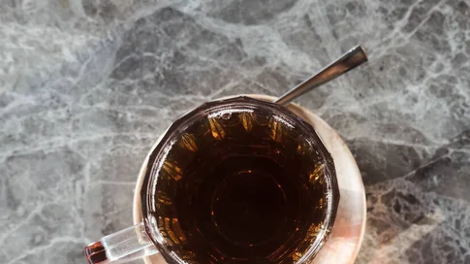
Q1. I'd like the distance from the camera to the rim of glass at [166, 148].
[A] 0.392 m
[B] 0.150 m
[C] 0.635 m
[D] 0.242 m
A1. A

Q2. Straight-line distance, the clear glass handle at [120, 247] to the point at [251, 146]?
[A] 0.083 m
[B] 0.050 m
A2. A

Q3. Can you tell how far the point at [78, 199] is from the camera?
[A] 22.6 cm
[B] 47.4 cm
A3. B

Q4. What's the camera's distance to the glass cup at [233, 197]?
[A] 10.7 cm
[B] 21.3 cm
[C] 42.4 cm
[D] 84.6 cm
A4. C

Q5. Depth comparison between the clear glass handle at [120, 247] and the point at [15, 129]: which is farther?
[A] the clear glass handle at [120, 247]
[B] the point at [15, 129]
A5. B

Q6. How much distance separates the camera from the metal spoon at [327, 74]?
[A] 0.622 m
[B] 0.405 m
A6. B

